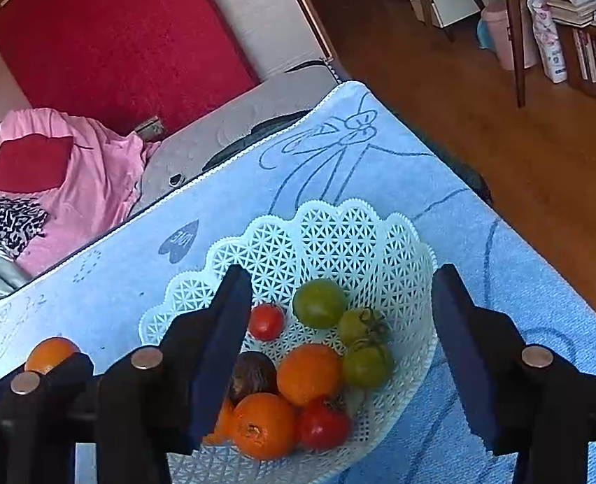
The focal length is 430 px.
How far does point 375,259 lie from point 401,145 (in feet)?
0.592

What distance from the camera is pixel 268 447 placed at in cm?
21.3

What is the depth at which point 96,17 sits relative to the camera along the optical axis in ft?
8.695

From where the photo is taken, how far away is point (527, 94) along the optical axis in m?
1.621

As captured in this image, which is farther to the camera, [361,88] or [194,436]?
[361,88]

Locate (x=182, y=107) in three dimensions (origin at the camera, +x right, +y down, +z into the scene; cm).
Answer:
(-88.1, -97.5, 302.6)

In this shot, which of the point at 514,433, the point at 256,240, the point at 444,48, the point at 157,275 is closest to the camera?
the point at 514,433

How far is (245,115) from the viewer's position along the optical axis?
6.553 ft

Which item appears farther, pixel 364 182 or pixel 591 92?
pixel 591 92

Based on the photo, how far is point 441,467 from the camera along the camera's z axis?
185 millimetres

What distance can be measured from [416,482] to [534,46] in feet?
6.749

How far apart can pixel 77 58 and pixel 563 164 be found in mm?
3270

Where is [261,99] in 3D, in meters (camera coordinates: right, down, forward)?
(-0.191, -0.703, 2.062)

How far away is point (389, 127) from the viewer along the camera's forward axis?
0.449 meters

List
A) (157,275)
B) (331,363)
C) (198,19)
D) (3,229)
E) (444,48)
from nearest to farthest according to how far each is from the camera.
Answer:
(331,363)
(157,275)
(3,229)
(444,48)
(198,19)

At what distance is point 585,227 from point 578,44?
2.902 ft

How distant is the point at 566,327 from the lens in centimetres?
20.0

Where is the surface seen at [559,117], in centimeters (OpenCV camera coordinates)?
(101.5, -45.3, 139.5)

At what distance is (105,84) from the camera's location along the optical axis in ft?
9.566

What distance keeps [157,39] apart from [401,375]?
10.344ft

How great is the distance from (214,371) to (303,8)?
3.531 m

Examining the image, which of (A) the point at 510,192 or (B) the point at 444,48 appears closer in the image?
(A) the point at 510,192

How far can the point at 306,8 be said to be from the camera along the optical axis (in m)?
3.088
